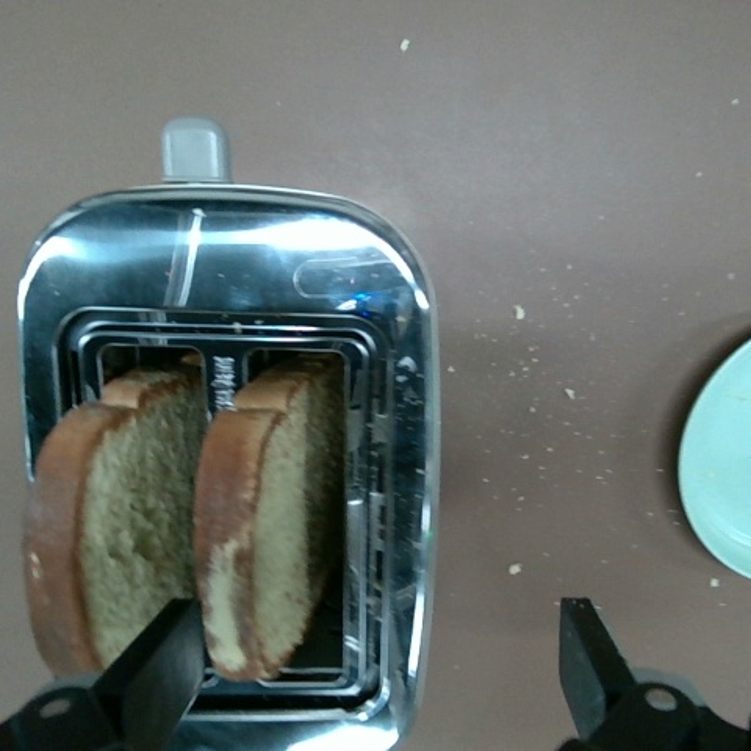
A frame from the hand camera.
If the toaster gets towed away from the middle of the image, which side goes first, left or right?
Left
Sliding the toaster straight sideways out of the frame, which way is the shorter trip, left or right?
Left
